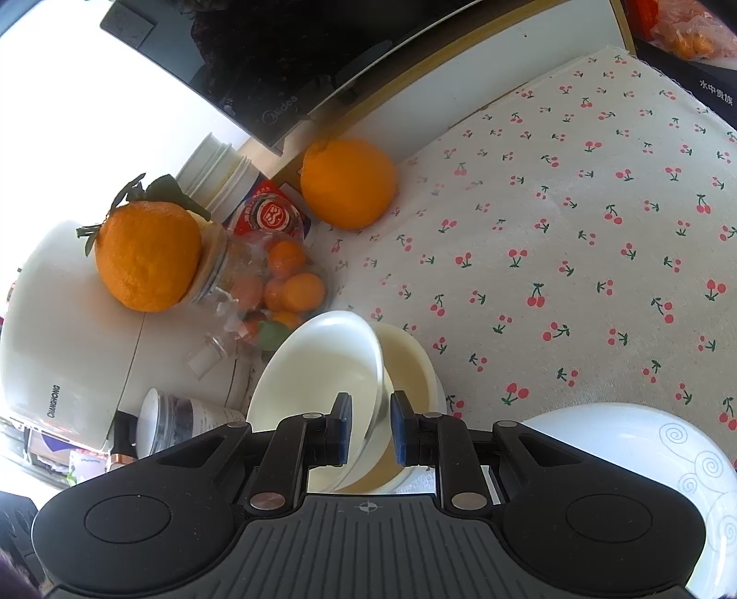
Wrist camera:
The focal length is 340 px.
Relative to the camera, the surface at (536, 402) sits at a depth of 18.5 cm.
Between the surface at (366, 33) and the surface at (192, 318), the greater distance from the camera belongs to the surface at (192, 318).
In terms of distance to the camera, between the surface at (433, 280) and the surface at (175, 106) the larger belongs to the surface at (175, 106).
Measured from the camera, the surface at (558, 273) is 20.6 cm away.
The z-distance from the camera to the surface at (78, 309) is 24.1 cm.
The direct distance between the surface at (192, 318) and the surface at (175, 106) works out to 39.0 cm.
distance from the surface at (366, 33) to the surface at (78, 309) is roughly 36.6 cm
